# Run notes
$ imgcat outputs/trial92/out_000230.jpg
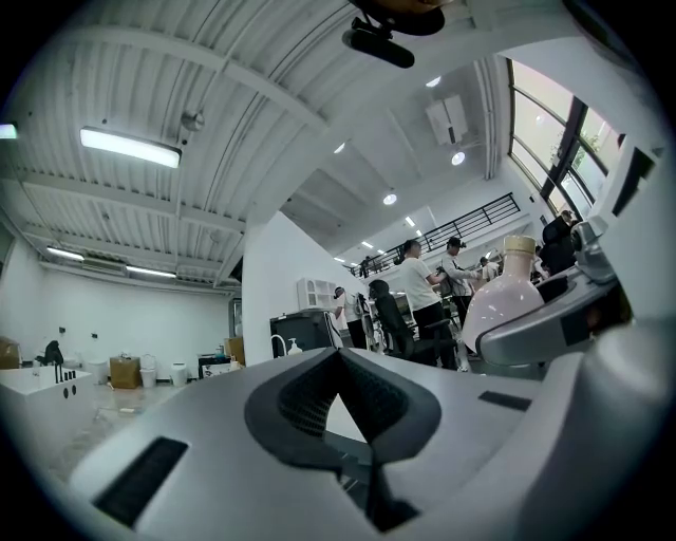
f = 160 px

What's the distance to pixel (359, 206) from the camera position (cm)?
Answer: Estimated at 735 centimetres.
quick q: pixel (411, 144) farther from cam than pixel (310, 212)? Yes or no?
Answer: No
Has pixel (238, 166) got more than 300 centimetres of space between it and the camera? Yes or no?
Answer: No
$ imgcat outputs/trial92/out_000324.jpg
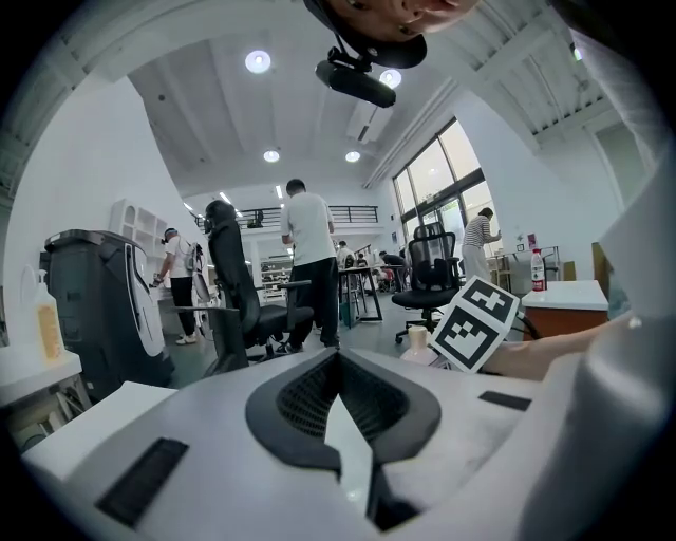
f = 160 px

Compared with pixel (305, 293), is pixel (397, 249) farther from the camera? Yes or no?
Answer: Yes
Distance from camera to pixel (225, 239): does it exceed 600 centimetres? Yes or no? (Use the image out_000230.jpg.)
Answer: No
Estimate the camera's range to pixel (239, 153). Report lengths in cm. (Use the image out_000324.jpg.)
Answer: Approximately 502 centimetres.
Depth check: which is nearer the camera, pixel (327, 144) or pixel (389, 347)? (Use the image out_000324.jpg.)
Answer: Pixel (389, 347) is the nearer one.
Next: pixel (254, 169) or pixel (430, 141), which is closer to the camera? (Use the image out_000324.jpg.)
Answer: Pixel (430, 141), it seems.
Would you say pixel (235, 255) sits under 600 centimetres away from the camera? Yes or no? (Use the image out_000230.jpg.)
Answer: Yes
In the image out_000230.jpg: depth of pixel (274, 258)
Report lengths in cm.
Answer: Pixel (274, 258) sits about 308 centimetres away.
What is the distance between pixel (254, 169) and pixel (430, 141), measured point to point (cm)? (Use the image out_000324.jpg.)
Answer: Estimated: 686 centimetres.
